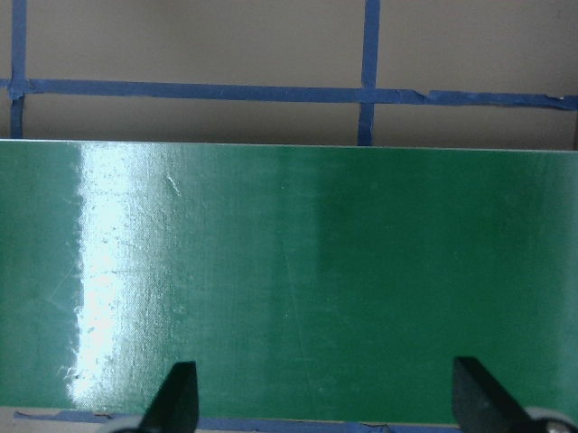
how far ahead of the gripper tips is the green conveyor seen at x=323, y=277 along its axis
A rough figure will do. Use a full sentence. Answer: For the fingertips to be even with the green conveyor seen at x=323, y=277, the arm must advance 7 cm.
